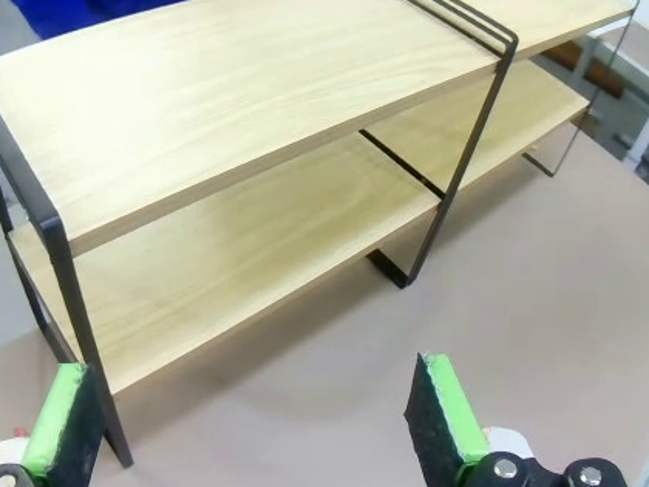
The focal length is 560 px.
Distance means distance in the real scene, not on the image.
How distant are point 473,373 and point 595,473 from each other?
58.7 centimetres

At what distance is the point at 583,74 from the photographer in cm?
255.4

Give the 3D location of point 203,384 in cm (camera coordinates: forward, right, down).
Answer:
(59.0, -13.0, 15.5)

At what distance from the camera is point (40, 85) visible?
0.34 meters

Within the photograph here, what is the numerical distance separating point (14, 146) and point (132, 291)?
217 mm

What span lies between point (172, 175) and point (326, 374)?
382 millimetres

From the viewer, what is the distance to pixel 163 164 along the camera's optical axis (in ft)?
1.01

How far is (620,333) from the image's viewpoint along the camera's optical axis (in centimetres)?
73.6

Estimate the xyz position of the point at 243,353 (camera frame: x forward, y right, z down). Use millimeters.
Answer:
(624, -91, 125)

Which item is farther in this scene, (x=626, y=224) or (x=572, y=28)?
(x=626, y=224)

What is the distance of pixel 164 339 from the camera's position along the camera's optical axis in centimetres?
44.3

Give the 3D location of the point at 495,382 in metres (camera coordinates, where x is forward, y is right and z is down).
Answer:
(0.653, 0.211, 0.169)

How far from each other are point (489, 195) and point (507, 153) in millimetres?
196

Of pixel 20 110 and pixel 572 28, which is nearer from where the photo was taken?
pixel 20 110

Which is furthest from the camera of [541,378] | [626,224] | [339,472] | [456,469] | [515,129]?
[626,224]

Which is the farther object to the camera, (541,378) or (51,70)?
(541,378)

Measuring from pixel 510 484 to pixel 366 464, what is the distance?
50.6 centimetres

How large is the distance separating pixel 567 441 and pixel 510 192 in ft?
1.38

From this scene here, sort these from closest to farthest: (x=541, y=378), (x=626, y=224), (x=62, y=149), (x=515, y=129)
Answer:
1. (x=62, y=149)
2. (x=541, y=378)
3. (x=515, y=129)
4. (x=626, y=224)

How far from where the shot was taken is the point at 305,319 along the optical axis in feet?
2.19

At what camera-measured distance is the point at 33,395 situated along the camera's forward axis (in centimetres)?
52.5

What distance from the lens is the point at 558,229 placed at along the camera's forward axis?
0.85 m

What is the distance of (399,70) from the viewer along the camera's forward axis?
0.42 meters
